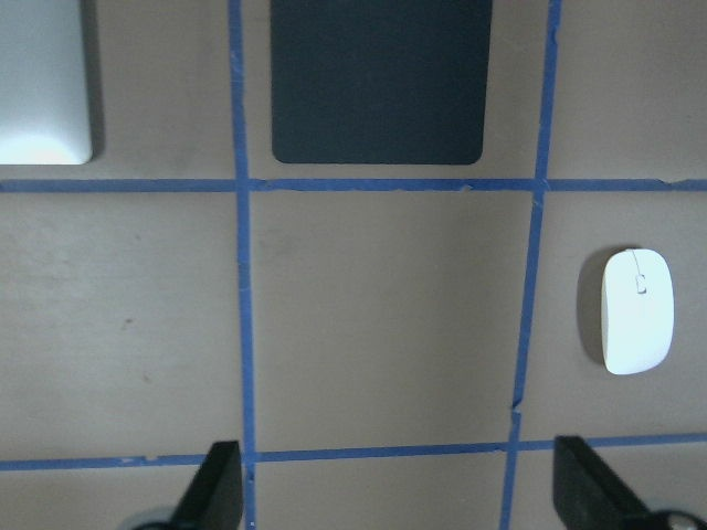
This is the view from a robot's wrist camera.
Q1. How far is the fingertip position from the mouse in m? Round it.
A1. 0.35 metres

